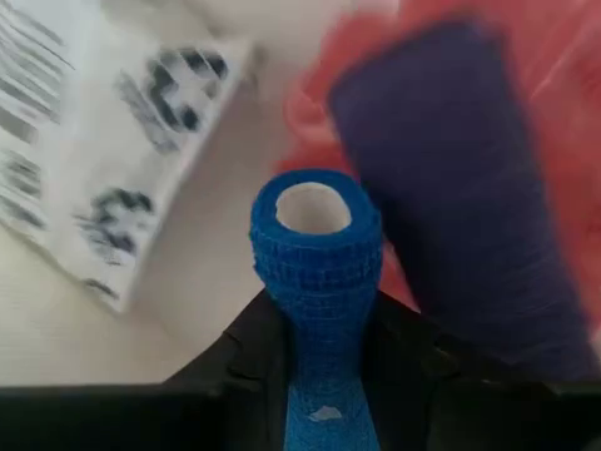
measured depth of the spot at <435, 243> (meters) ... 0.106
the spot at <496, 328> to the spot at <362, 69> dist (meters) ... 0.076
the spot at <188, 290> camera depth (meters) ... 0.180
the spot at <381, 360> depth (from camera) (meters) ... 0.081
